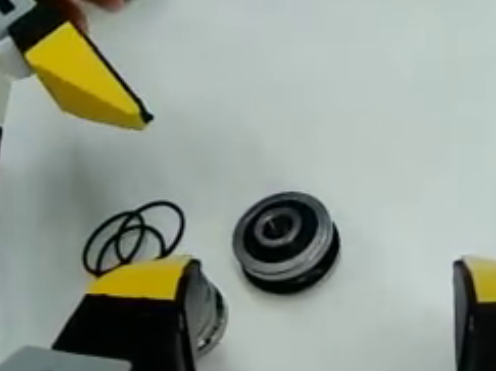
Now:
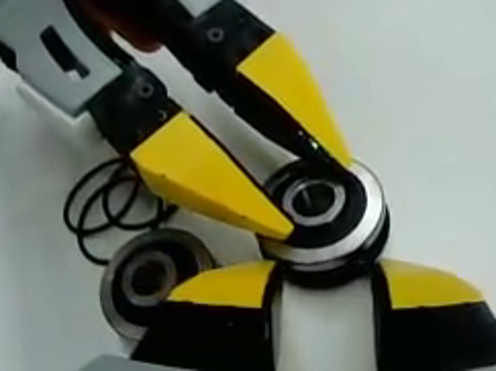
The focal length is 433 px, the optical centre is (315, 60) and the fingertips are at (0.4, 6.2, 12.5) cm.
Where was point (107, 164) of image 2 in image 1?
[118, 216]
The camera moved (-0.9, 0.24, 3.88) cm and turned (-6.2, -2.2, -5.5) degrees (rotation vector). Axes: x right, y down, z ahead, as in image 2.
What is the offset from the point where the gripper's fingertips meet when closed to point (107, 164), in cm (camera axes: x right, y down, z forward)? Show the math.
Same point in image 1: (118, 216)
Lens distortion: too large to triangulate
Depth ~ 18.5 cm
Right of the camera ~ -9.9 cm
Down from the camera ~ 5.0 cm
Offset = (right, down, depth) - fingertips = (-9.9, 5.0, 18.5) - (0.4, 6.2, 12.5) = (-10.3, -1.2, 6.0) cm
Between the fingers? no
